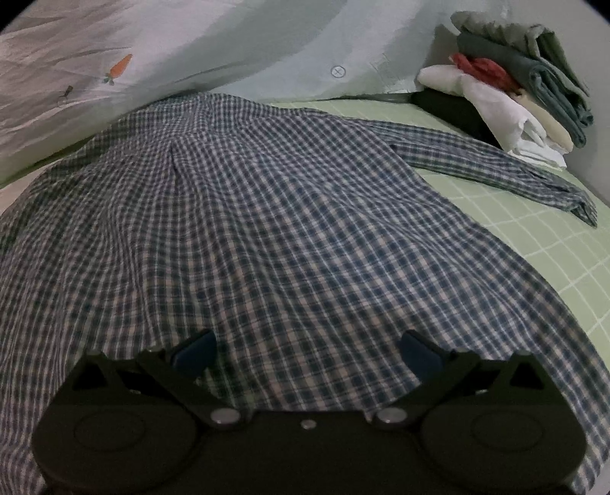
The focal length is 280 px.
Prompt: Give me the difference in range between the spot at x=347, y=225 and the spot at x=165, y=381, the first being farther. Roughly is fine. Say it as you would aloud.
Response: Fourteen centimetres.

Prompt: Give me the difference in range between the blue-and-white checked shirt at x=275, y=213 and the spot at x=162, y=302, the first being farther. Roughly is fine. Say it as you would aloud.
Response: Seven centimetres.

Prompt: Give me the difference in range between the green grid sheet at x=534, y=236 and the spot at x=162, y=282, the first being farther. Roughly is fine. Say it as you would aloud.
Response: Five centimetres.

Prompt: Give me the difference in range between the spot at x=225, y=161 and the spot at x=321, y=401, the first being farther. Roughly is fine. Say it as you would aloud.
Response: Fifteen centimetres.

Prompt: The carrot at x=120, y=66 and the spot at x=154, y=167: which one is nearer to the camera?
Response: The spot at x=154, y=167.

